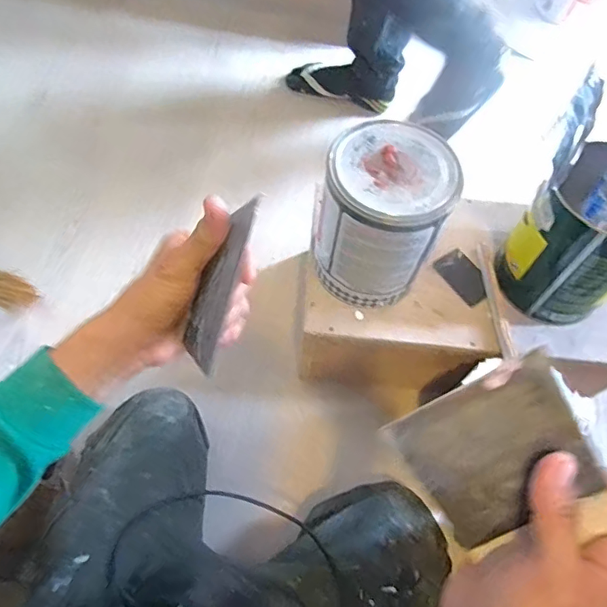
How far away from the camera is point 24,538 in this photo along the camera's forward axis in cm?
68.9

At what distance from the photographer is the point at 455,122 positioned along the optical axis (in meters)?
1.081

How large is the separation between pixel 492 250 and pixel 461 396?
571mm

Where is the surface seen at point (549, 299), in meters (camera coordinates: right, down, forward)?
(0.343, -0.006, 0.703)

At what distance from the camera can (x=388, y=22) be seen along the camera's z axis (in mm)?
1023

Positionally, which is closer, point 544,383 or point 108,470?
point 544,383

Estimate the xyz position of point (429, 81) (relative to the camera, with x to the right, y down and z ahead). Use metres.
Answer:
(0.280, -0.493, 1.122)

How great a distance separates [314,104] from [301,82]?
7.3 centimetres

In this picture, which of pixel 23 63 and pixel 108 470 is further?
pixel 23 63

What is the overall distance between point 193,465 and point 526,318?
1.693 ft

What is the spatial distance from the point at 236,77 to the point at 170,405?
86.0 centimetres

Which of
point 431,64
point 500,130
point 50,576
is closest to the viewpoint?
point 50,576

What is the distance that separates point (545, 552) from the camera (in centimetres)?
24.4

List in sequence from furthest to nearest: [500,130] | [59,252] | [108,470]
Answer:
[500,130], [59,252], [108,470]

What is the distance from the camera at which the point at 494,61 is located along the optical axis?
3.286ft

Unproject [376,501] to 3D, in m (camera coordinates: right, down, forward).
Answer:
(0.102, 0.276, 0.704)

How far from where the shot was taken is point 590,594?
0.787ft

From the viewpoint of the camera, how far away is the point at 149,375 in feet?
2.958

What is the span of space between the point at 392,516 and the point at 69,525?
15.59 inches

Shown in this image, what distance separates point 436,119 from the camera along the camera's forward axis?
1078mm

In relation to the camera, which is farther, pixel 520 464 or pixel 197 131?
pixel 197 131

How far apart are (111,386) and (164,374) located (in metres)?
0.562

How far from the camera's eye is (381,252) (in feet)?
2.040
